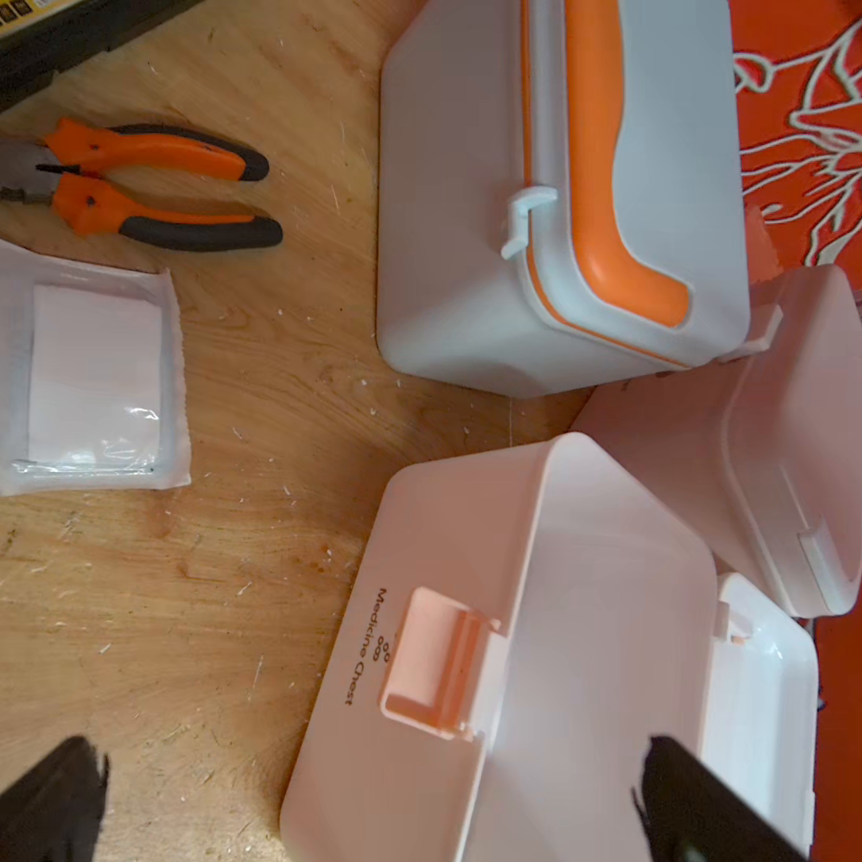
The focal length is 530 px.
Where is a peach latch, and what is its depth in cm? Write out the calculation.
Position in the image: (442, 689)
Edge pixels: (394, 650), (502, 684)
Span in pixels = √((502 − 394)² + (684 − 650)²) = 113 px
True span ≈ 4.2 cm
Depth = focal length × true span ÷ span in pixels = 530 × 4.2 ÷ 113 = 19.7 cm
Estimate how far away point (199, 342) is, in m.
0.27
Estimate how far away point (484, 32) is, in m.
0.27
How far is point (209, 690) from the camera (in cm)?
26.0
